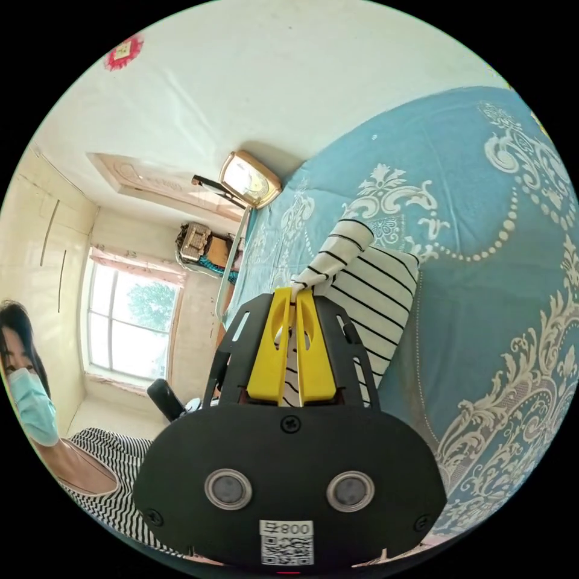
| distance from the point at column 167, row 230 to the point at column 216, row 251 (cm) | 131.7 |
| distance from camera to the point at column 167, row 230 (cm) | 277.2 |
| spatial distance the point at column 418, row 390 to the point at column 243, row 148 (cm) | 123.6 |
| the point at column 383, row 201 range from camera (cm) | 33.9 |
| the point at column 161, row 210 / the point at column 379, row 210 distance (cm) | 298.1 |
